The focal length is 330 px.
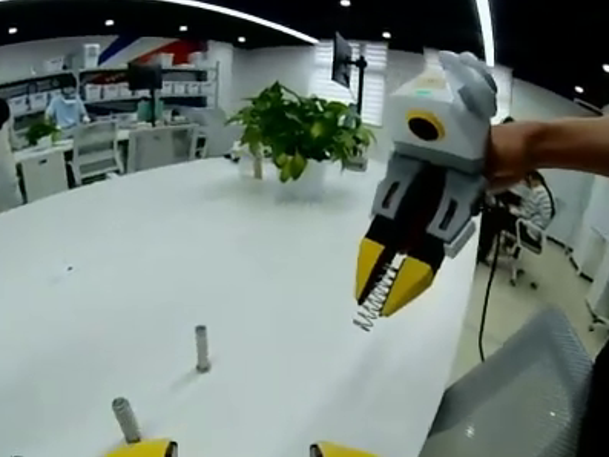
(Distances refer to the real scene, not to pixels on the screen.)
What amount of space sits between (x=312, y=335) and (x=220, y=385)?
141 millimetres

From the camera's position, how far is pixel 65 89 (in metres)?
3.958

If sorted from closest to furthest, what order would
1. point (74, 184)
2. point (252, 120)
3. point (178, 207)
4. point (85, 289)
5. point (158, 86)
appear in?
1. point (85, 289)
2. point (178, 207)
3. point (252, 120)
4. point (74, 184)
5. point (158, 86)

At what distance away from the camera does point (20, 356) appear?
0.259 metres

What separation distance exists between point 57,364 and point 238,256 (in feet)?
1.164

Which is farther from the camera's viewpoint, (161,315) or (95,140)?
(95,140)

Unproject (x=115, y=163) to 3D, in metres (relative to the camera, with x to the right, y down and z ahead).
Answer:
(-1.771, -0.716, 2.733)

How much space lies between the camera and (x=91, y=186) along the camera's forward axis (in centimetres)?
97.0

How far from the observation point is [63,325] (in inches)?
12.89

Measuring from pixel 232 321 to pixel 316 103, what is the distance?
650 mm

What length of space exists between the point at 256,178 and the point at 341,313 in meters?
0.747

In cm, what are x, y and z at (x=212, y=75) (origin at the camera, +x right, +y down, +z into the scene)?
(-178.9, -336.7, 625.7)

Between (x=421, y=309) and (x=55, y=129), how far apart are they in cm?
379.3

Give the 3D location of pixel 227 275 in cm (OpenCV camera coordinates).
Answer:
(-12.3, 7.4, 50.5)

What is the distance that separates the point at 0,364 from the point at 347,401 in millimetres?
422

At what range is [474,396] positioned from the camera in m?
0.290

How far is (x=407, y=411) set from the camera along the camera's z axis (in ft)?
0.971

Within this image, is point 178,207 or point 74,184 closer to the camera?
point 178,207

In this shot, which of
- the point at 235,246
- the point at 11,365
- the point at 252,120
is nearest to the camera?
the point at 11,365

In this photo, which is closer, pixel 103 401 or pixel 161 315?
pixel 103 401

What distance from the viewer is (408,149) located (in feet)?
0.812

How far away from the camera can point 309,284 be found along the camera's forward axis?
511 millimetres

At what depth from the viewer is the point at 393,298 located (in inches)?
8.63
